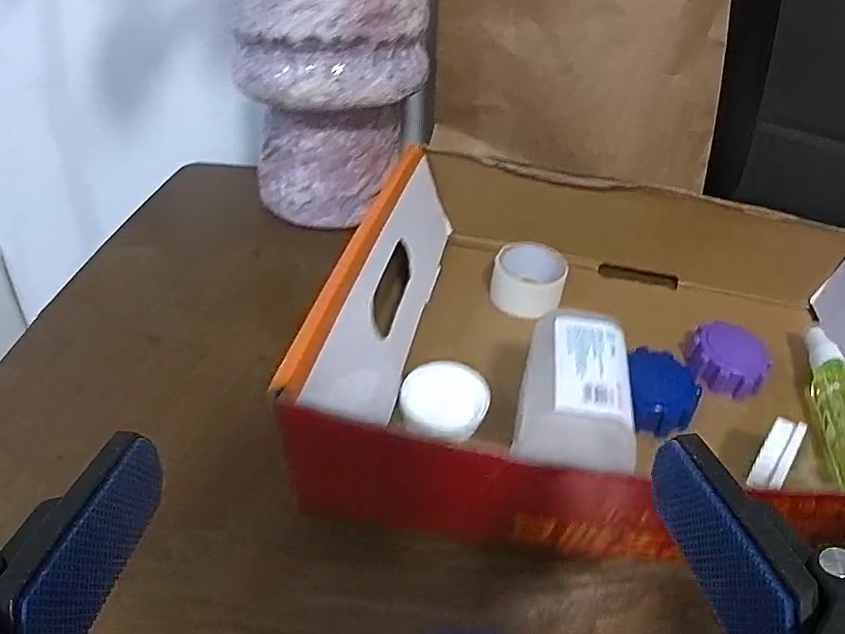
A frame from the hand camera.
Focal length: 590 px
Should I tell a person facing the camera to turn to their right from the translucent jug @ (579, 389) to find the white cap @ (446, 398)?
(a) yes
(b) no
(a) yes

To push the green spray bottle @ (839, 408) toward the vase @ (328, 44), should I put my hand on the right or left side of the green spray bottle @ (839, 408), as seen from the camera?
(a) left
(b) right
(b) right

Using screen coordinates where y increases downward, is the dy needed to move a cursor from the tape roll @ (529, 279) to the green spray bottle @ (839, 408) positive or negative?
(a) negative
(b) positive
(b) positive

Splitting the photo down the middle, which half would be wrong to throw away if the green spray bottle @ (839, 408) is needed, left or right?
(a) left
(b) right
(b) right

As the camera sees it, on which side, left or right, is the vase @ (328, 44) free to be touched without a sideways swipe also catching the translucent jug @ (579, 389)?
(a) left
(b) right
(a) left

If a point cloud filter discards everything nearer than a cutoff distance, which of the translucent jug @ (579, 389) or the vase @ (328, 44) could survive while the other is cut?
(a) the translucent jug
(b) the vase
(b) the vase

